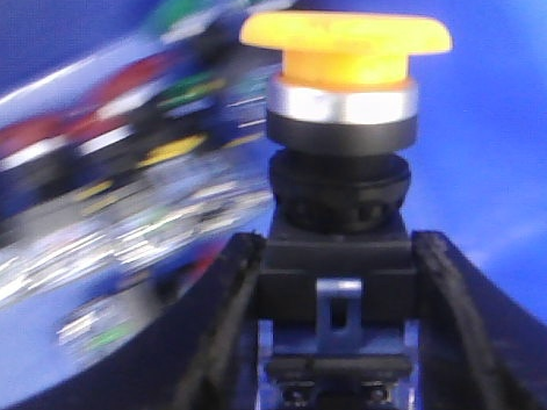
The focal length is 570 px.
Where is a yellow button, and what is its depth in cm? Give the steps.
Location: (335, 50)
Edges: (344, 89), (347, 13)
Span in the image = √((347 - 344)² + (89 - 13)²) = 76 px
Actual span ≈ 1.3 cm
Depth = focal length × actual span / span in the image = 570 × 1.3 / 76 = 9.8 cm
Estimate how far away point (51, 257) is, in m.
0.264
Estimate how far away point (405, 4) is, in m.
0.236
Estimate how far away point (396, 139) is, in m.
0.106
